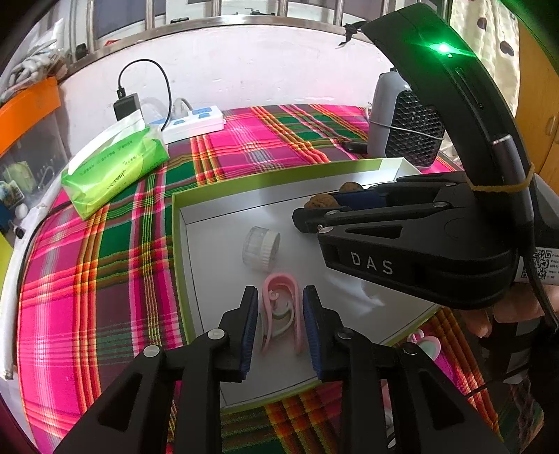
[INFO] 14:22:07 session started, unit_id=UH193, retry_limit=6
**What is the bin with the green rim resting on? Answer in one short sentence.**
The bin is on a plaid cloth.

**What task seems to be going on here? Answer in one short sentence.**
A gripper is being used to handle small items in a bin.

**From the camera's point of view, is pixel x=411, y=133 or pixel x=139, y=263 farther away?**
Pixel x=411, y=133

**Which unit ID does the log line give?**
UH193

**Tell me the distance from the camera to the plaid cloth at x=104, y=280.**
13.1cm

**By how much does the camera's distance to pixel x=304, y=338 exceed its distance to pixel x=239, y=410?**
5.3cm

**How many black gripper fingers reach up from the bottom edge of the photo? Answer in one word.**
Two

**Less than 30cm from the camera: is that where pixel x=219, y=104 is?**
No

